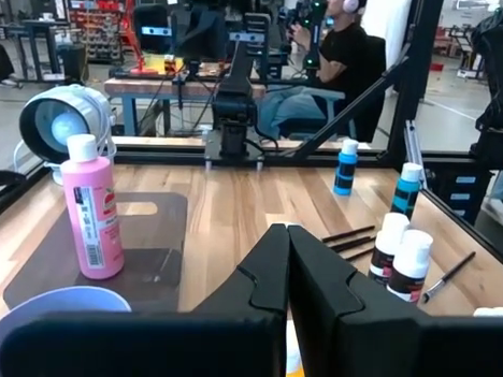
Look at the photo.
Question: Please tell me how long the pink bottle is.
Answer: 167 millimetres.

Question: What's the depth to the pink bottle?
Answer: 356 millimetres.

